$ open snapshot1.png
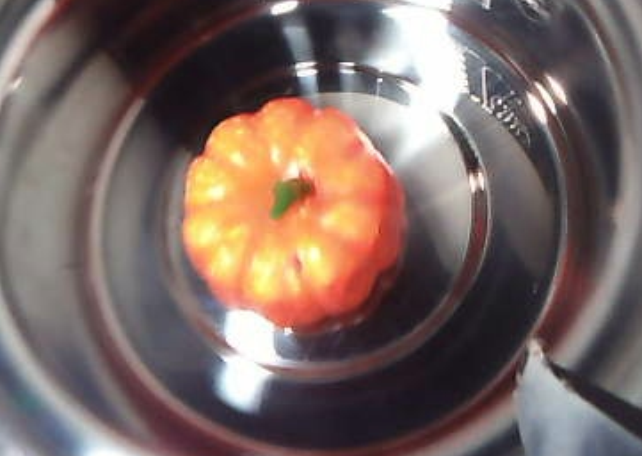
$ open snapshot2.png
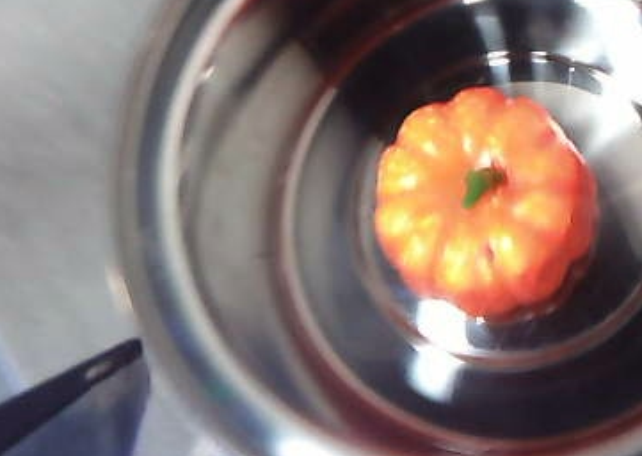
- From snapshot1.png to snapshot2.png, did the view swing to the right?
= no
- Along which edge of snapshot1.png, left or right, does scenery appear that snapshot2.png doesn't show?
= right
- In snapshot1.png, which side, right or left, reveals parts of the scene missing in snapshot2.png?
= right
